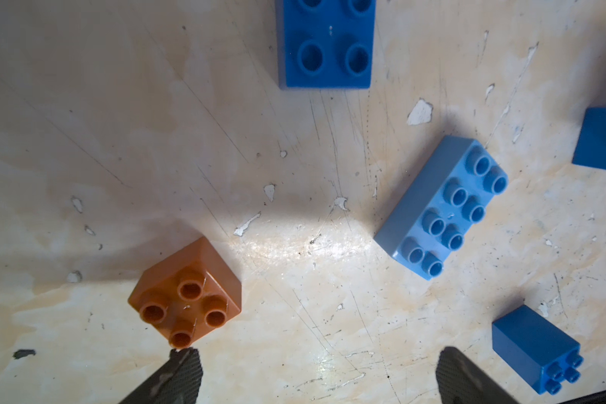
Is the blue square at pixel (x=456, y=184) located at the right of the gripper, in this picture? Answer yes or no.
yes
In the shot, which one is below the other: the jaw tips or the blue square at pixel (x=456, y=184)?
The jaw tips appear below the blue square at pixel (x=456, y=184) in the shot.
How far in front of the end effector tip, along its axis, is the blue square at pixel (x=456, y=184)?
The blue square at pixel (x=456, y=184): 1.9 in.
